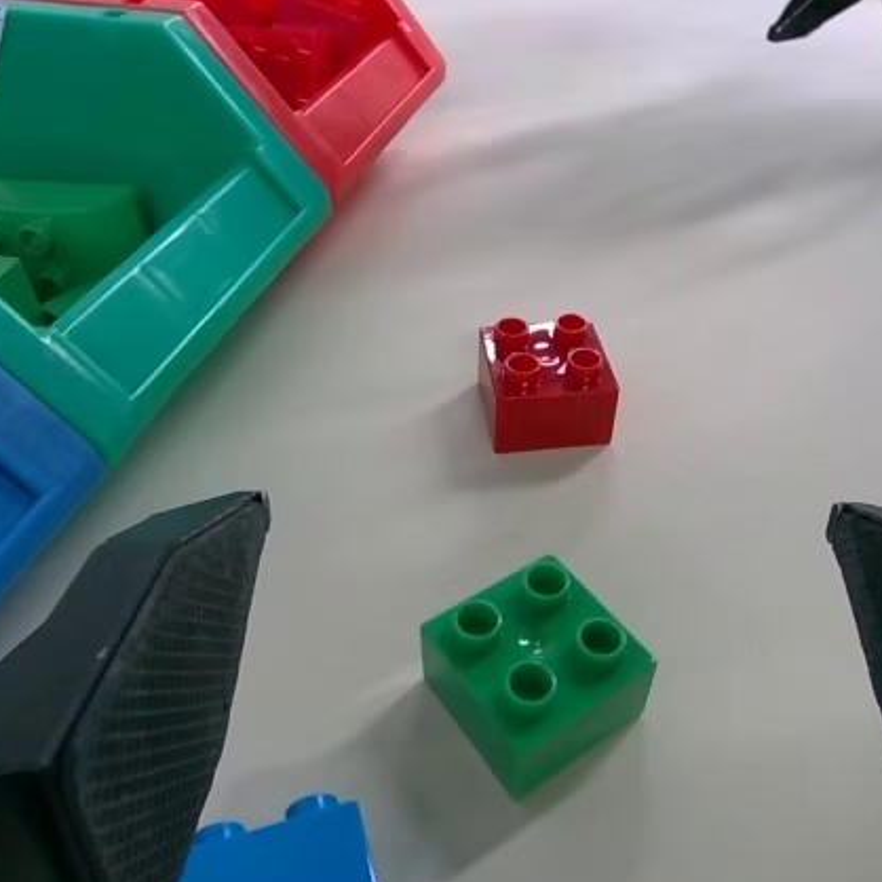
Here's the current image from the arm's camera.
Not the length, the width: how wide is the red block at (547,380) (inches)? The red block at (547,380) is roughly 1.3 in across.
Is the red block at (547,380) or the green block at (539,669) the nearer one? Between the green block at (539,669) and the red block at (547,380), the nearer to the camera turns out to be the green block.
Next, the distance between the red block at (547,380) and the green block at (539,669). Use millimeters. The actual distance between the red block at (547,380) and the green block at (539,669) is close to 89 mm.
